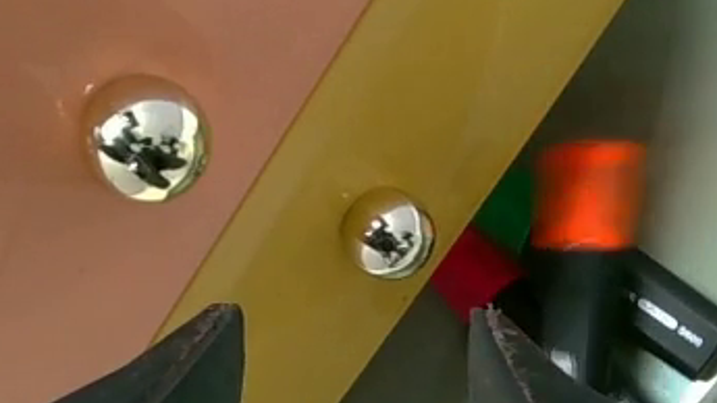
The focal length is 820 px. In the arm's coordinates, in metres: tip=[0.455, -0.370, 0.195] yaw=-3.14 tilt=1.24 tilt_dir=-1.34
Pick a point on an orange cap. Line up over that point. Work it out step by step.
Orange cap: pixel (589, 200)
Going straight down, the gripper lands at: (644, 398)
Gap right in the image: about 0.004 m
Gap up in the image: about 0.059 m
Image right, in the arm's axes = (cos(yaw), sin(yaw)) = (cos(-3.14), sin(-3.14)) = (-1.000, -0.002)
Image up, in the arm's axes = (-sin(yaw), cos(yaw)) = (0.002, -1.000)
Move = gap right * image right + gap up * image up = 0.004 * (-1.000, -0.002) + 0.059 * (0.002, -1.000) = (-0.004, -0.059) m
Goal = tip + move = (0.455, -0.370) + (-0.004, -0.059) = (0.451, -0.429) m
Length of the move = sqrt((-0.004)^2 + (-0.059)^2) = 0.059 m
Lined up already (within 0.02 m)? 0.059 >= 0.02, so no
